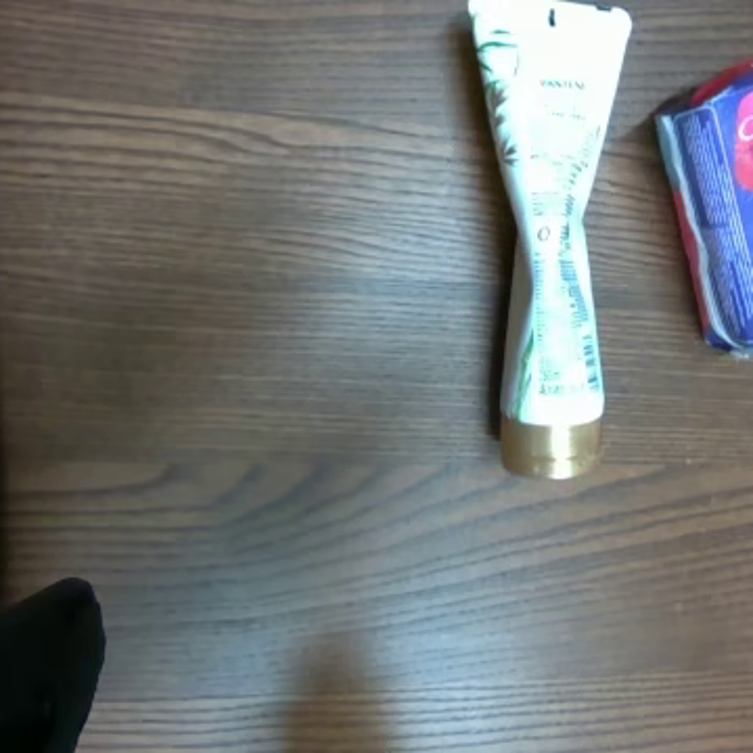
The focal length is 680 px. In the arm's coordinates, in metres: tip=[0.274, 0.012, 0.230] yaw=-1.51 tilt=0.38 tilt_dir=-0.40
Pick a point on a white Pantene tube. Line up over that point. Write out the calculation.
White Pantene tube: at (549, 42)
Spot straight below the gripper: (355, 392)
Offset right in the image ≈ 0.078 m
Offset up in the image ≈ 0.154 m
Image right, in the arm's axes = (cos(yaw), sin(yaw)) = (cos(-1.51), sin(-1.51)) = (0.061, -0.998)
Image up, in the arm's axes = (-sin(yaw), cos(yaw)) = (0.998, 0.061)
Move = offset right × image right + offset up × image up = 0.078 × (0.061, -0.998) + 0.154 × (0.998, 0.061) = (0.158, -0.068) m
Target = tip + move = (0.274, 0.012) + (0.158, -0.068) = (0.432, -0.056) m
Length of the move = √(0.158² + (-0.068)²) = 0.172 m
Already lined up (within 0.02 m)? 0.172 ≥ 0.02, so no
